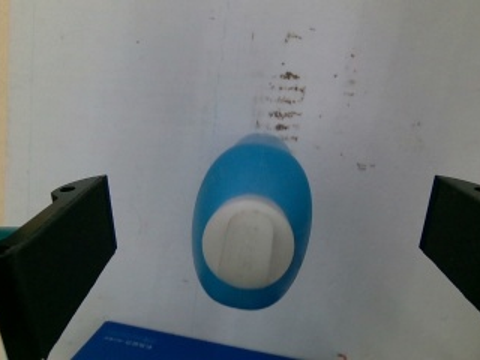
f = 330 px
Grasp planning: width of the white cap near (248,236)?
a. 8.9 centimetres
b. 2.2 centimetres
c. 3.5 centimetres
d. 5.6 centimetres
c

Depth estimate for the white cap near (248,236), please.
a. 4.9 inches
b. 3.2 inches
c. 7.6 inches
a

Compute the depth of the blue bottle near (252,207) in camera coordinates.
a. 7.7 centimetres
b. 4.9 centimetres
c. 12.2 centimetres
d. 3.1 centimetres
c

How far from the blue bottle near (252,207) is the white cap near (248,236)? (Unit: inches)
0.4 inches

